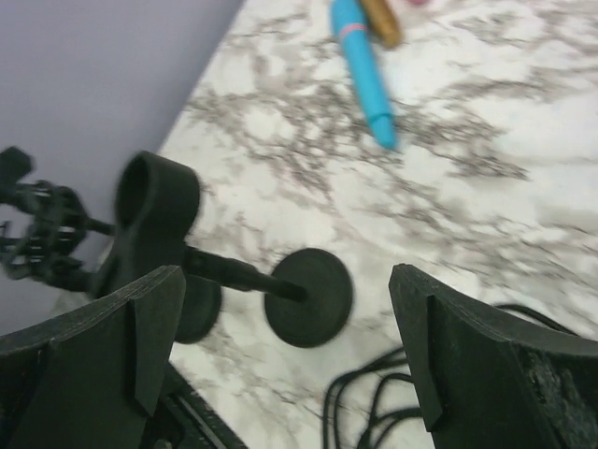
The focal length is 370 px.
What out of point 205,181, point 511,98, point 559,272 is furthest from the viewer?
point 205,181

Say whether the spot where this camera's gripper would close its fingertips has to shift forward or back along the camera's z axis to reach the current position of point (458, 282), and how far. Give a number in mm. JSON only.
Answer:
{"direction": "forward", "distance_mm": 192}

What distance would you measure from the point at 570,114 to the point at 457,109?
0.334 feet

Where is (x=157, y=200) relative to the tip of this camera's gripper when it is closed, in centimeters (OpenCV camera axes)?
(-7.9, -3.5, 6.8)

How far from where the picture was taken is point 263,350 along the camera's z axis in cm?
42.2

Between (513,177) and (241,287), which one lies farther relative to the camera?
(513,177)

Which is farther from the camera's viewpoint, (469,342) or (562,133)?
(562,133)

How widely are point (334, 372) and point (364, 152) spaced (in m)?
0.248

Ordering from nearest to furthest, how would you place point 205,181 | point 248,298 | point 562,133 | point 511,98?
point 562,133 < point 511,98 < point 248,298 < point 205,181

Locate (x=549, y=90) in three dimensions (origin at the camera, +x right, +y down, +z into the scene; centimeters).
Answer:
(24.2, -13.2, 35.2)

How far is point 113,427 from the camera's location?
0.093 meters

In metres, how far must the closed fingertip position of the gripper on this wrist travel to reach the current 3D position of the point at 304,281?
0.262

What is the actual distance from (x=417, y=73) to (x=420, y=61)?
0.65 inches

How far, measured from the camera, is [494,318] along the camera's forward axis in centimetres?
8.6

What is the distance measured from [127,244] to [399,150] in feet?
1.002

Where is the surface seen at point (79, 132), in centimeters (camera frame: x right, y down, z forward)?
(-35.7, -15.1, 58.4)

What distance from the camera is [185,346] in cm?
48.1

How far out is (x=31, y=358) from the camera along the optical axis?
6.5cm

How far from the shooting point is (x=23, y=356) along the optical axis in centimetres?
6.5

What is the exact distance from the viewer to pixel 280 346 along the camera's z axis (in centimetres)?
41.2

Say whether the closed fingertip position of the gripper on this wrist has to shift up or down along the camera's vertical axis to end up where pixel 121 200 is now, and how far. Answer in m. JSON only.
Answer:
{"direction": "up", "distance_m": 0.036}

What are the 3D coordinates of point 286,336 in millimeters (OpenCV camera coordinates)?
(-17, 120, 402)

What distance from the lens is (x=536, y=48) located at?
1.218ft

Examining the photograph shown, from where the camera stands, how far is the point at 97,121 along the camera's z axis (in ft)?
1.960

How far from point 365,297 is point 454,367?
29.6cm

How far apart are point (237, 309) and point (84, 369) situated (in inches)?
15.15
